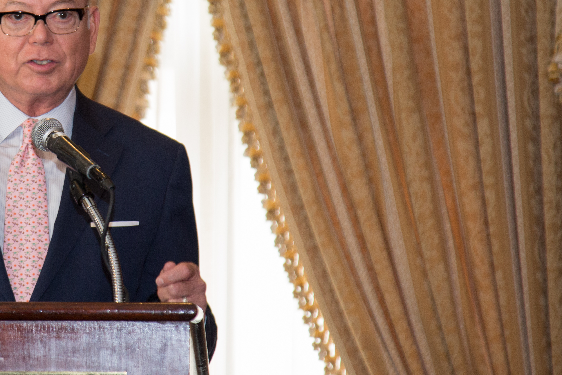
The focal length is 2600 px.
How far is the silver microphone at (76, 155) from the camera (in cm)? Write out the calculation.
Edges: (41, 119), (106, 190)
Actual size parallel to the image plane ≈ 10.9 cm
Size in the image = √((106 − 41)² + (190 − 119)²) = 96 px
Depth = focal length × actual size / size in the image = 2600 × 10.9 / 96 = 295.2 cm
